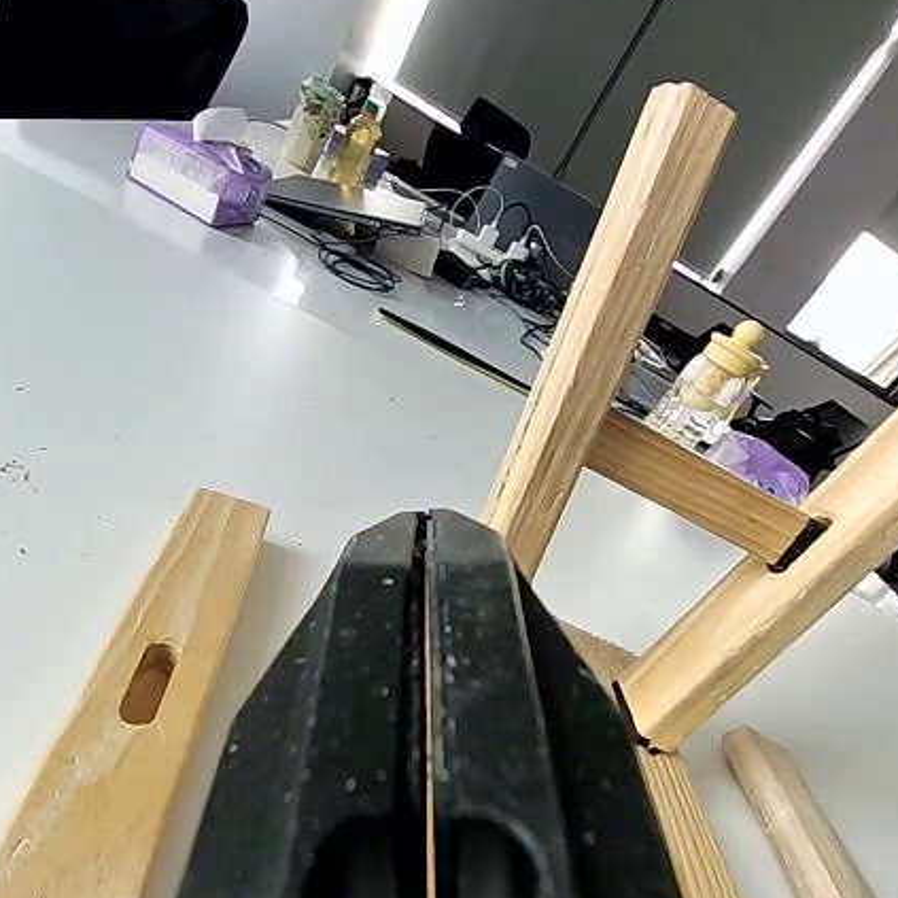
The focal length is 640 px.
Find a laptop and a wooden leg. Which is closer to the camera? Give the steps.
Laptop: pixel (298, 196), depth ≈ 86.1 cm
Wooden leg: pixel (676, 147), depth ≈ 19.1 cm
Comparison: 19.1 < 86.1
Closer to the camera: wooden leg
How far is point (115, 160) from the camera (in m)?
0.674
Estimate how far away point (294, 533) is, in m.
0.314
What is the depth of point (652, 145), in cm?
19.7
